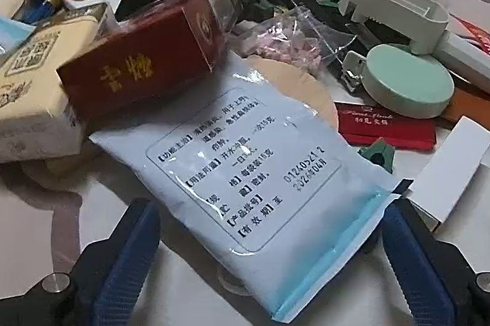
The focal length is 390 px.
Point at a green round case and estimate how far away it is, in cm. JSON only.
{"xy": [408, 80], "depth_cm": 18.4}
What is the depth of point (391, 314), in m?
0.11
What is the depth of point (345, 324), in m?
0.11
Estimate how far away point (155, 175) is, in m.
0.12
